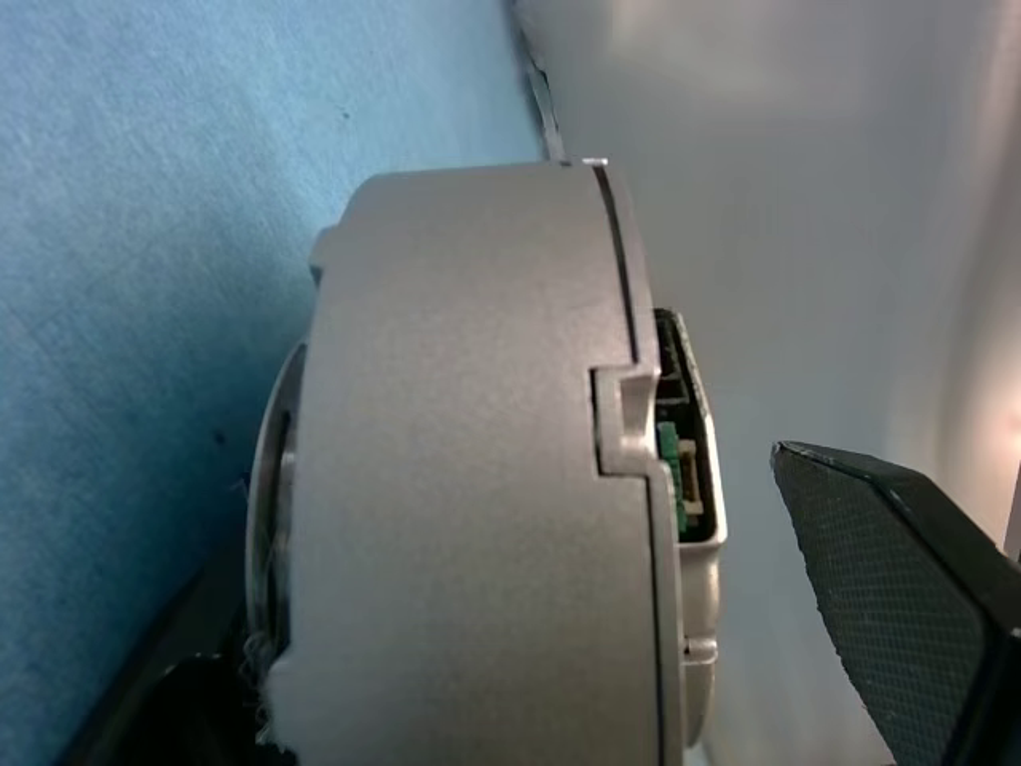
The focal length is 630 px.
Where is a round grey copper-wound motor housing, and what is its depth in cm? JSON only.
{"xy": [469, 597], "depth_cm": 5.6}
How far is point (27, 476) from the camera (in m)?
0.066
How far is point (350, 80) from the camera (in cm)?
13.7
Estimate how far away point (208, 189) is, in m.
0.093
